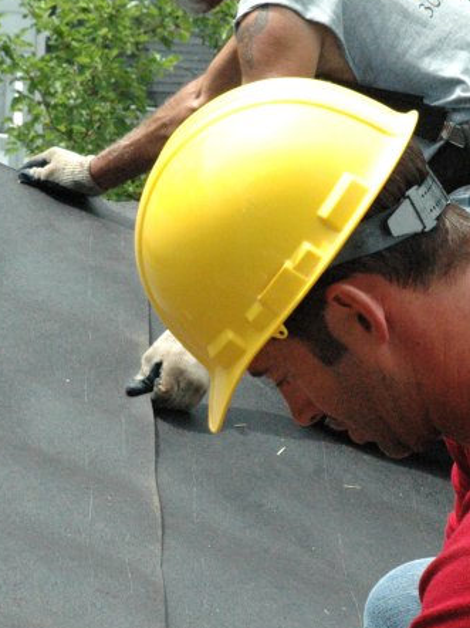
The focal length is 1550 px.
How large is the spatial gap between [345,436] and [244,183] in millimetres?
1937

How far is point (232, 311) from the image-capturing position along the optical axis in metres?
2.13

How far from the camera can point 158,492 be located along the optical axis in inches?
130

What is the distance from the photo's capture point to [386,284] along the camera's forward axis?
2.01 meters

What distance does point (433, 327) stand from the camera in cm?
199

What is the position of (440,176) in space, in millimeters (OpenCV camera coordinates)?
(548, -365, 4137)

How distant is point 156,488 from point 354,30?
139cm

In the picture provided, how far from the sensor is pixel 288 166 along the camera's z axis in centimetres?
205

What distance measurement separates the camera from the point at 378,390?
2.04 meters

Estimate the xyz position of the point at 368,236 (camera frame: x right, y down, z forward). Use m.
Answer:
(0.17, -0.10, 2.01)

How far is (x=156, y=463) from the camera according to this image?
3431mm

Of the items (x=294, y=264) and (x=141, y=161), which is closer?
(x=294, y=264)

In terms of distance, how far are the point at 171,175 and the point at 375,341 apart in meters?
0.38

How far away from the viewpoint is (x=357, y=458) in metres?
3.84

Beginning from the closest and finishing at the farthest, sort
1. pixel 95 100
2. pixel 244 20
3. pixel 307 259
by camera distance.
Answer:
pixel 307 259 < pixel 244 20 < pixel 95 100

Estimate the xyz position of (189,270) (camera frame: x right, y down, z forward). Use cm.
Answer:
(-6, -6, 214)

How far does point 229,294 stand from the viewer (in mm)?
2118

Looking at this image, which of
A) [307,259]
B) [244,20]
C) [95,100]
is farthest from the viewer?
[95,100]

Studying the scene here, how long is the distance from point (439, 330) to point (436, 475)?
1.98 m

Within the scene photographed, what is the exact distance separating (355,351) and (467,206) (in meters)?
2.23

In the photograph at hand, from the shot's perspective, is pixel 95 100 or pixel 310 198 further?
pixel 95 100

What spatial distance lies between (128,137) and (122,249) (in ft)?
1.06

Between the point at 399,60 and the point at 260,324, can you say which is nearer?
the point at 260,324
